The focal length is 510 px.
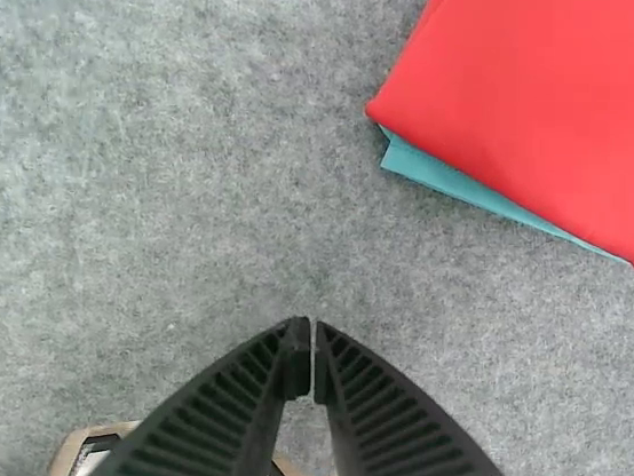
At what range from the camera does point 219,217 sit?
0.782 ft

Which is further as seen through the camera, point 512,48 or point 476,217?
point 476,217

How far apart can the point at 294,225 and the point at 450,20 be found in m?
0.11

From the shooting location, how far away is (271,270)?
9.57 inches

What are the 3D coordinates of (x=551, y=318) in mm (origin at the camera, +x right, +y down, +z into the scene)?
(122, 42, 262)

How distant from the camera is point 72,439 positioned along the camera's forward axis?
24.0 centimetres

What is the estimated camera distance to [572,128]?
21.3 centimetres

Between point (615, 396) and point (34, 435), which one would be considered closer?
point (34, 435)

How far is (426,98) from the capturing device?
214 mm

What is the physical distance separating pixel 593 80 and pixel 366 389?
0.583 feet

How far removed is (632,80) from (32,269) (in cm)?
26.8

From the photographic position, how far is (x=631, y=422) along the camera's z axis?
273mm

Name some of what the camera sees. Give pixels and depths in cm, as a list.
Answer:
- folded red shirt (564, 101): 21.2 cm
- teal shirt (473, 184): 22.8 cm

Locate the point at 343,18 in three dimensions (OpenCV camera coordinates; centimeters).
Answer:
(1.2, -9.9, 23.7)

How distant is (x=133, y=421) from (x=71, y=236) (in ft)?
0.29

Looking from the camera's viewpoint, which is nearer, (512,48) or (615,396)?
(512,48)

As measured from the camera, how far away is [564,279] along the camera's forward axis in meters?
0.26

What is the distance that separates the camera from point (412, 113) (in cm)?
21.7
